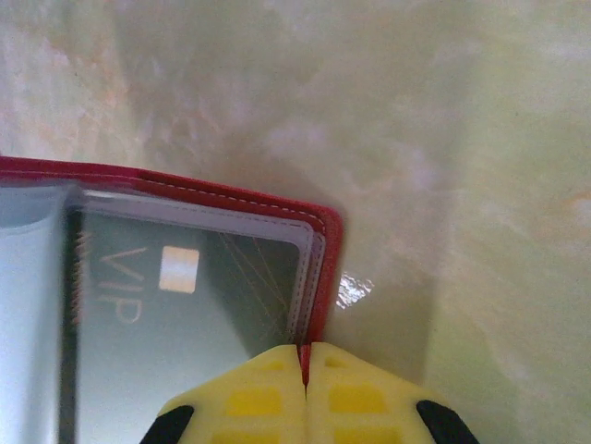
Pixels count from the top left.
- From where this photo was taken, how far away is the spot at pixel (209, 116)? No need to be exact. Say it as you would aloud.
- Twelve centimetres
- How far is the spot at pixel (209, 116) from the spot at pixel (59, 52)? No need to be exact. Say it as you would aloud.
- Twelve centimetres
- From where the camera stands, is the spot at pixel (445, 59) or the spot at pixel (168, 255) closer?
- The spot at pixel (445, 59)
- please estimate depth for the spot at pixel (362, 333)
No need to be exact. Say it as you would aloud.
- Nine centimetres
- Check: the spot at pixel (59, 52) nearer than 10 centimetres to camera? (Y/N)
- N
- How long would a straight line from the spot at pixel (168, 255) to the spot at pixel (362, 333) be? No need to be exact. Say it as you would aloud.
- Six centimetres
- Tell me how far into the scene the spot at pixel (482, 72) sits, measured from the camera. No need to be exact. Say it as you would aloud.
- Seven centimetres
